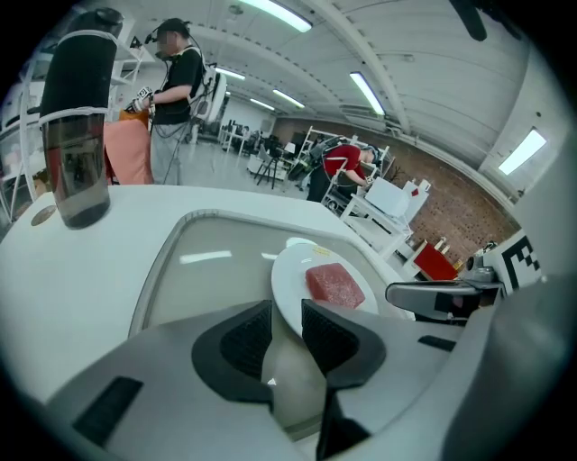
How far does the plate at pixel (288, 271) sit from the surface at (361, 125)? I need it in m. Going straight from the surface at (361, 125) to the plate at pixel (288, 271) covers 4.824 metres.
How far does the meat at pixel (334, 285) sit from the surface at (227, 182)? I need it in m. Going straight from the surface at (227, 182) to the meat at pixel (334, 285) covers 2.643 metres.
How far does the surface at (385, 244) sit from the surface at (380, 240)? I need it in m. Going straight from the surface at (380, 240) to the surface at (385, 244) covers 0.065 metres.
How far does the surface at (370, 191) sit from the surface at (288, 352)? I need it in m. Going straight from the surface at (288, 352) to the surface at (370, 191) covers 1.419 metres.
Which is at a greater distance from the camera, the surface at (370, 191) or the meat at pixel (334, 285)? Depth comparison of the surface at (370, 191) and the meat at pixel (334, 285): the farther is the surface at (370, 191).
